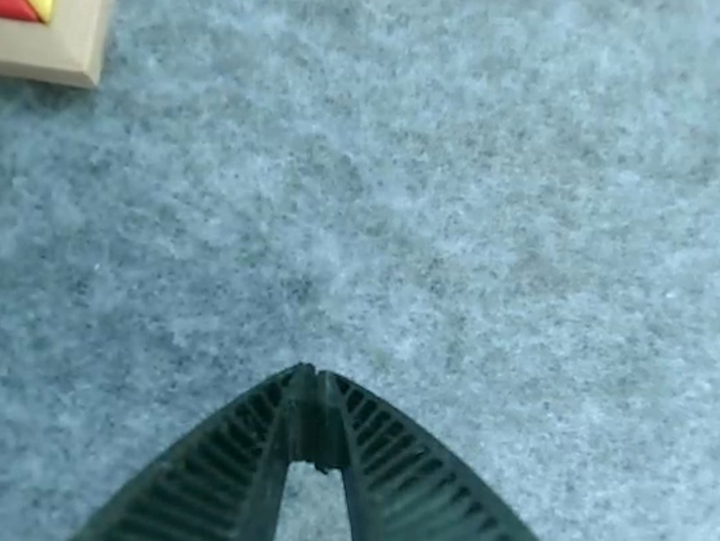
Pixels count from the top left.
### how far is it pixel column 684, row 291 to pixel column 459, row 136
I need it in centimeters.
Roughly 6.5 cm

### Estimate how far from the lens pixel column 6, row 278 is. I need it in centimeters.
Roughly 12.9 cm

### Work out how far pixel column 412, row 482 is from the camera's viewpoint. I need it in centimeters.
Roughly 9.3 cm

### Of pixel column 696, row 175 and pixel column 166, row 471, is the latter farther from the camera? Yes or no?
No

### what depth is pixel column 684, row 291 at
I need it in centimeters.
Roughly 14.4 cm

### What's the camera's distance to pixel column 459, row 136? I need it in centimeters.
Roughly 14.2 cm

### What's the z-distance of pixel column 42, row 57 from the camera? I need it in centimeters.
Roughly 12.7 cm

